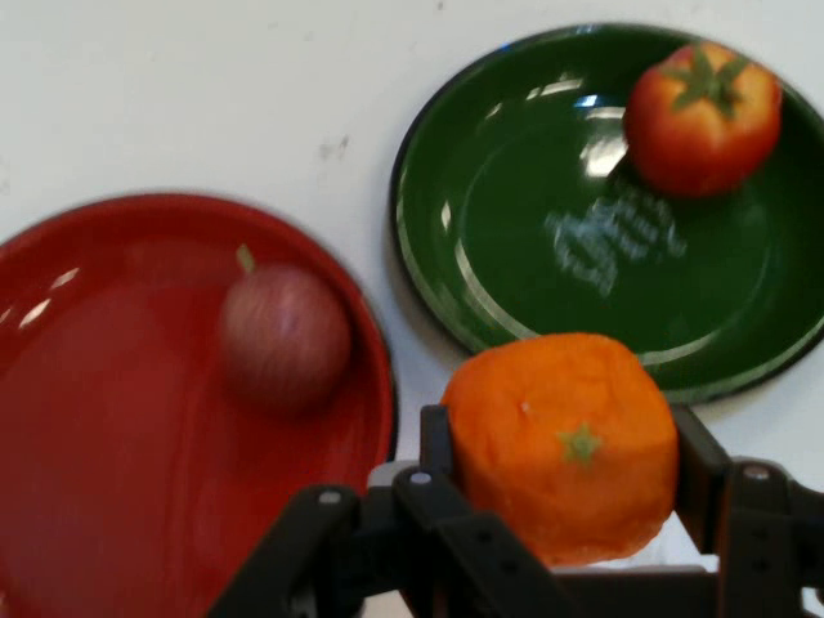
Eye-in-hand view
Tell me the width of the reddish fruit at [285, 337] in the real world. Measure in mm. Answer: 60mm
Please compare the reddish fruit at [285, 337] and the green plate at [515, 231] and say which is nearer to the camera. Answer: the reddish fruit
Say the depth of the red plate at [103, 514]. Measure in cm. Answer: 36.5cm
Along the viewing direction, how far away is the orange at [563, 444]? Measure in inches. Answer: 6.1in
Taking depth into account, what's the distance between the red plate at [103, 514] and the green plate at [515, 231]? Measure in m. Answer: 0.245m
